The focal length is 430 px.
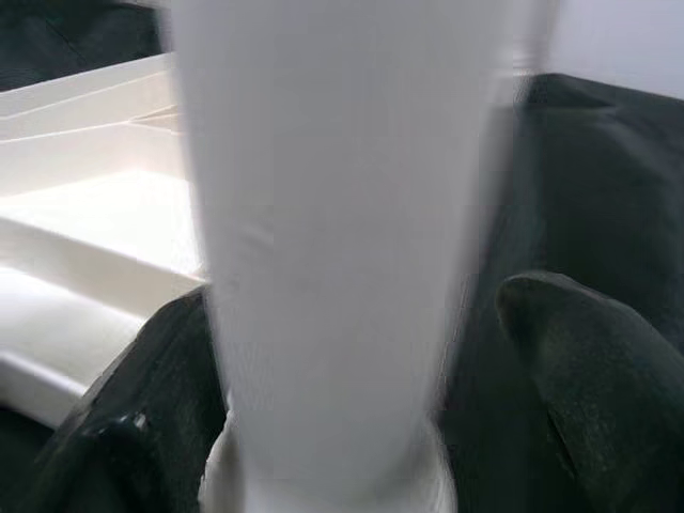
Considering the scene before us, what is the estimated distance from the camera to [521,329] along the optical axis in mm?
89

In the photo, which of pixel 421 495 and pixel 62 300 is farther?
pixel 62 300

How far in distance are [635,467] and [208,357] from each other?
0.211ft

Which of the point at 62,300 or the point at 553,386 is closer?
the point at 553,386

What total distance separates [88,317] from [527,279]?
175mm

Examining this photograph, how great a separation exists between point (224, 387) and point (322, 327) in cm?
2.5

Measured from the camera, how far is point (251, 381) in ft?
0.216

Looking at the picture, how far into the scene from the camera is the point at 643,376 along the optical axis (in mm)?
61

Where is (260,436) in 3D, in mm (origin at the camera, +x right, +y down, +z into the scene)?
(-13, 30, 70)

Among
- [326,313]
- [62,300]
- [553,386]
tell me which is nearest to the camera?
[326,313]

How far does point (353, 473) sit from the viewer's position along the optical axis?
6.8 centimetres

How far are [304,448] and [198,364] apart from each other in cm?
2.1

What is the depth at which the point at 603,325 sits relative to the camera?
0.070 metres

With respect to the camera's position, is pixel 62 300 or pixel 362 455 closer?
pixel 362 455

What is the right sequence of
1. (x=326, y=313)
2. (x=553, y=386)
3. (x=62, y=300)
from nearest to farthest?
(x=326, y=313), (x=553, y=386), (x=62, y=300)

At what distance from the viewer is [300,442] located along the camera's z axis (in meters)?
0.065

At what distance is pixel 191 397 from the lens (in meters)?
0.065

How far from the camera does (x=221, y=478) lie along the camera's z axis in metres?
0.079

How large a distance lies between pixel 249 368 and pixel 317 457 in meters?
0.018

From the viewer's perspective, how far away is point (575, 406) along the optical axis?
71 mm

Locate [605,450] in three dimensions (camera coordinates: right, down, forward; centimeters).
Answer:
(4.0, 3.0, 6.5)

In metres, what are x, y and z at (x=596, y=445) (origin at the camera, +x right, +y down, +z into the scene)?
(0.040, 0.030, 0.067)
